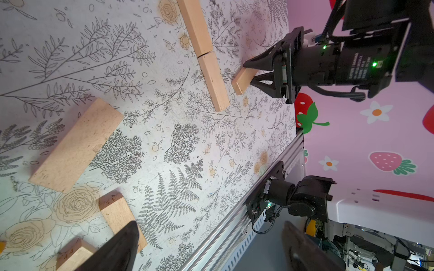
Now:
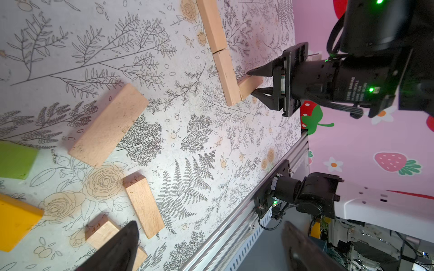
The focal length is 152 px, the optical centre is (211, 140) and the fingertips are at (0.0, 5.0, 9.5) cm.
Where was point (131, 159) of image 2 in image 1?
[107, 177]
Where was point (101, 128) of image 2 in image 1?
[68, 149]
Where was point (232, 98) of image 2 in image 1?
[220, 103]
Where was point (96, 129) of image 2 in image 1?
[62, 151]
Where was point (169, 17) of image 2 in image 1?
[146, 20]
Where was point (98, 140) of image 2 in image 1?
[64, 163]
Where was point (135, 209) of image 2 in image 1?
[112, 230]
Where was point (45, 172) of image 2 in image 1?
[5, 201]
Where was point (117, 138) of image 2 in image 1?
[87, 159]
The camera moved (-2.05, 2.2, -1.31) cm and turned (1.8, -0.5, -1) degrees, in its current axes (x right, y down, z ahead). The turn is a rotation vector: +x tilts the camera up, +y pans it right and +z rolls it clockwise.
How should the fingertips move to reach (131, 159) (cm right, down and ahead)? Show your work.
In image 1: (107, 177)
Lens distortion: small
Without the rotation = (107, 177) rotated by (-1.8, 0.5, 1) degrees = (107, 180)
Parallax in x = 107 - 131 = -24 px
Pixels from centre = 107 - 211 = -104 px
Depth = (focal length × move right - pixels from centre × move ahead) / parallax = (152 × (-2.05) - (-104) × (-1.31)) / (-24) = (-311.6 - 136.24) / (-24) = -447.84 / (-24) = 18.7 cm
Right of the camera = (x - centre x) × depth / focal length = (131 - 211) × 18.7 / 152 = -9.8 cm
Down from the camera = (y - centre y) × depth / focal length = (159 - 140) × 18.7 / 152 = 2.3 cm
Offset = (right, down, depth) - fingertips = (-9.8, 2.3, 18.7) - (0.0, 5.0, 9.5) = (-9.8, -2.7, 9.2) cm
Would the fingertips close on that exact spot? no
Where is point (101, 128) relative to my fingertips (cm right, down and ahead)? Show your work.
In image 1: (68, 149)
Lens distortion: small
Without the rotation = (68, 149) rotated by (-1.8, 0.5, 1) degrees = (70, 151)
Parallax in x = 70 - 101 = -31 px
Pixels from centre = 70 - 211 = -141 px
Depth = (focal length × move right - pixels from centre × move ahead) / parallax = (152 × (-2.05) - (-141) × (-1.31)) / (-31) = (-311.6 - 184.71) / (-31) = -496.31 / (-31) = 16.0 cm
Right of the camera = (x - centre x) × depth / focal length = (101 - 211) × 16.0 / 152 = -11.6 cm
Down from the camera = (y - centre y) × depth / focal length = (128 - 140) × 16.0 / 152 = -1.3 cm
Offset = (right, down, depth) - fingertips = (-11.6, -1.3, 16.0) - (0.0, 5.0, 9.5) = (-11.6, -6.3, 6.5) cm
Would the fingertips close on that exact spot? no
